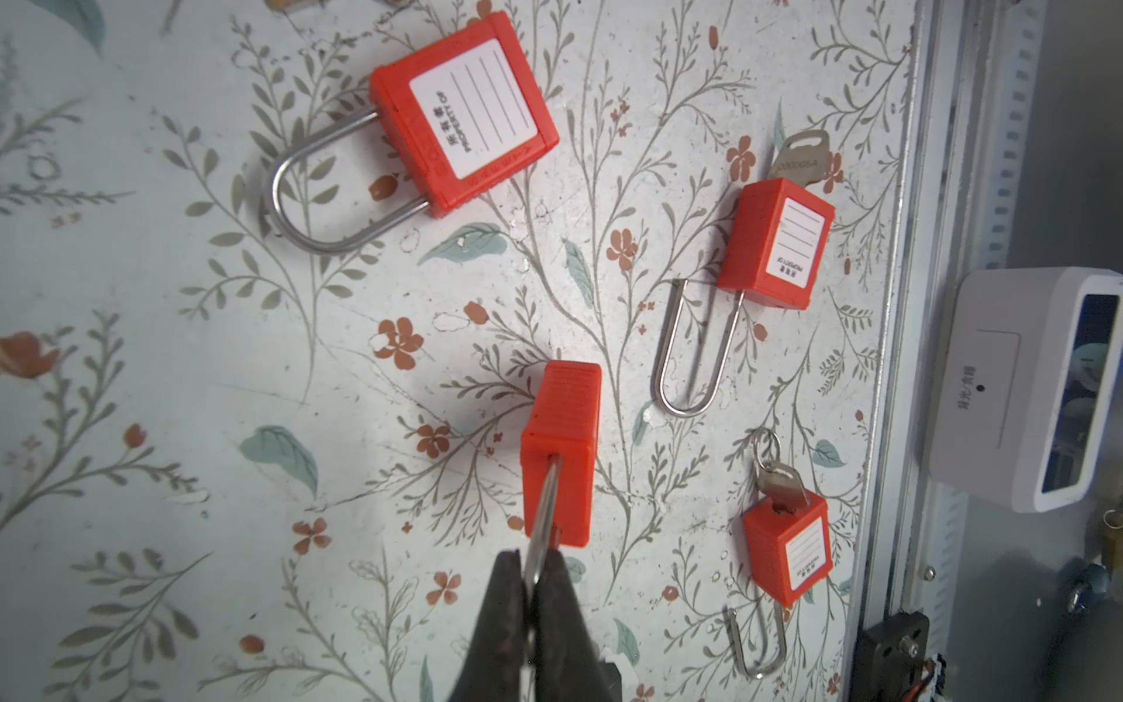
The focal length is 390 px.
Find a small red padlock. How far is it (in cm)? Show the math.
Location: (785, 522)
Endpoints: (743, 520), (827, 513)
Span in pixels = √((827 - 743)² + (520 - 513)²) = 84 px
Actual span ≈ 4.3 cm
Distance = focal length · actual span / span in pixels = 390 · 4.3 / 84 = 20.0 cm
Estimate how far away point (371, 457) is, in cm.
13.9
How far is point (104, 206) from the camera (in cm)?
10.5
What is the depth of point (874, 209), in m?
0.219
